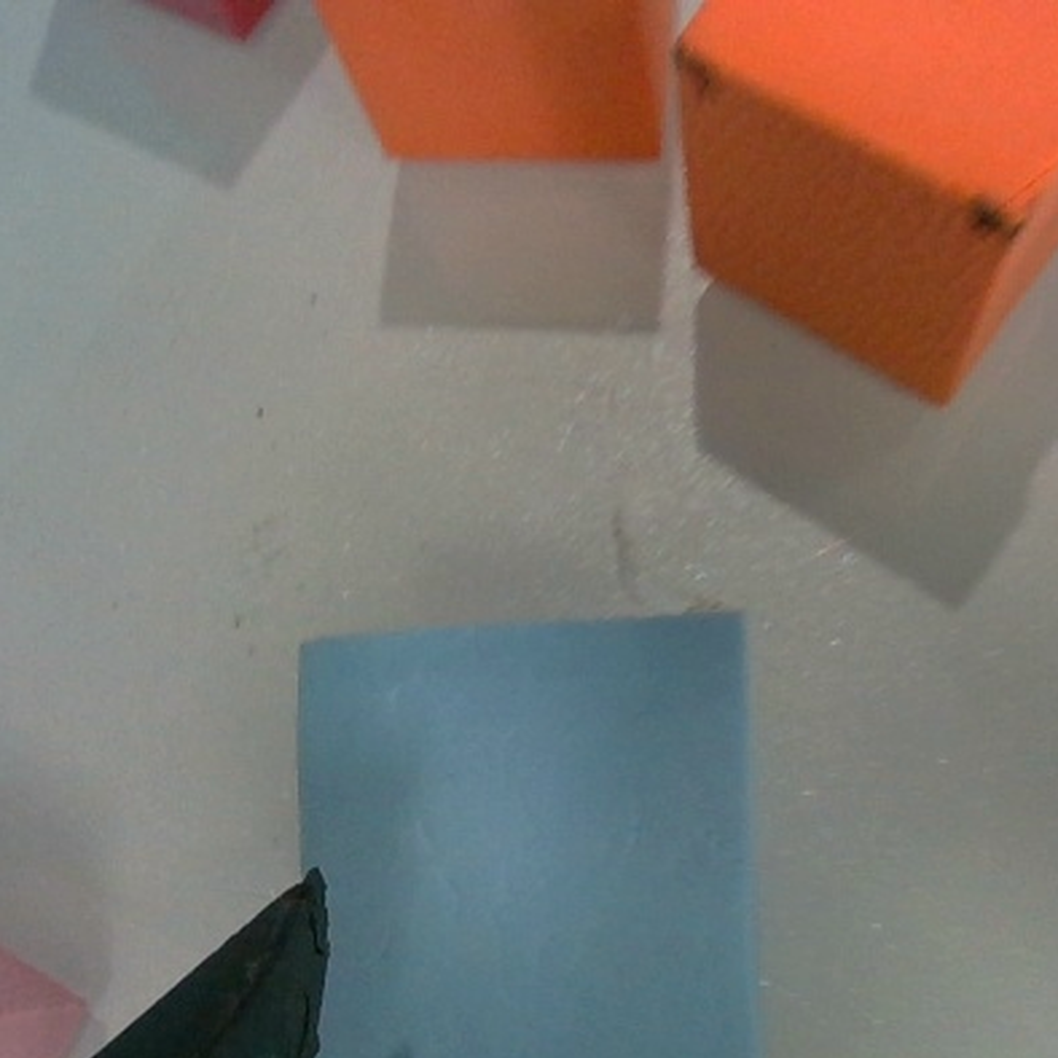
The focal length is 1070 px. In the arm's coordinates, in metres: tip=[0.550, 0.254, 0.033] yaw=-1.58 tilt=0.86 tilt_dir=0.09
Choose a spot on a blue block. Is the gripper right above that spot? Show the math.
Blue block: pixel (527, 798)
Spot straight below the gripper: (729, 922)
Offset right in the picture ≈ -0.024 m
Offset up in the picture ≈ 0.015 m
Picture right, in the arm's axes = (cos(yaw), sin(yaw)) = (cos(-1.58), sin(-1.58)) = (-0.009, -1.000)
Picture up, in the arm's axes = (-sin(yaw), cos(yaw)) = (1.000, -0.009)
Move = offset right · picture right + offset up · picture up = -0.024 · (-0.009, -1.000) + 0.015 · (1.000, -0.009) = (0.015, 0.024) m
Target = tip + move = (0.550, 0.254) + (0.015, 0.024) = (0.565, 0.278) m
Length of the move = √(0.015² + 0.024²) = 0.028 m
Lined up (within 0.02 m)? 0.028 ≥ 0.02, so no
